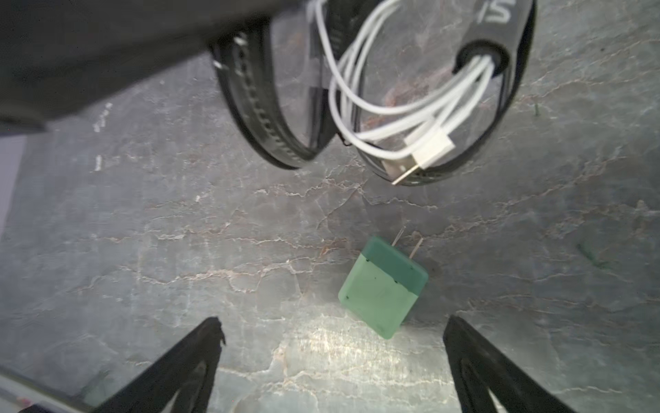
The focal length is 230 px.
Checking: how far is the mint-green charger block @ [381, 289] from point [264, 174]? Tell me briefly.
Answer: 13.6cm
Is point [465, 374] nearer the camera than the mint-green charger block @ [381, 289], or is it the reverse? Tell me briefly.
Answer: I'd say point [465, 374].
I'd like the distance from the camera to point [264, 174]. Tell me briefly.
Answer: About 21.2cm from the camera.
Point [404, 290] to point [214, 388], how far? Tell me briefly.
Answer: Roughly 17.9cm in a straight line.
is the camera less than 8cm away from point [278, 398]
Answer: no
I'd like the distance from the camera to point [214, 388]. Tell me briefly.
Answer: The camera is 19.3cm from point [214, 388].
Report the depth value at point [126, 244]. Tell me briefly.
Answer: I'd say 24.7cm.
